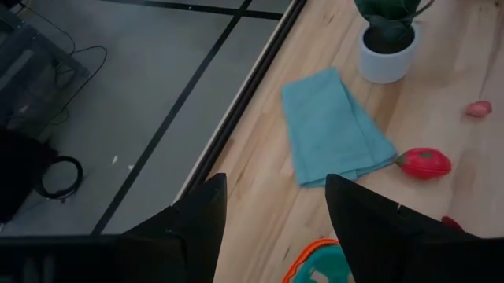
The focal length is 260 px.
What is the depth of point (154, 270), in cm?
4.6
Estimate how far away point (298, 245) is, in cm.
40.4
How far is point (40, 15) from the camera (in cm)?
308.8
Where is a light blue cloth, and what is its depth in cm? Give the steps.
Position in the image: (340, 145)
Edge pixels: (290, 144), (366, 114)
Size in the image = √((366 − 290)² + (144 − 114)²) = 82 px
Real size ≈ 14.7 cm
Distance = focal length × real size / size in the image = 260 × 14.7 / 82 = 46.6 cm
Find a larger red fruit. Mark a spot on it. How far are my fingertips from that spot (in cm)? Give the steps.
Where the fingertips would meet: at (277, 188), depth ≈ 11.0 cm
Larger red fruit: at (424, 163), depth ≈ 36.1 cm
Forward = object depth − fingertip depth = 36.1 − 11.0 = 25.1 cm
Right of the fingertips ≈ 23.3 cm
Down from the fingertips ≈ 1.0 cm
Total distance = √(forward² + right² + down²) = √(25.1² + 23.3² + 1.0²) = 34.3 cm
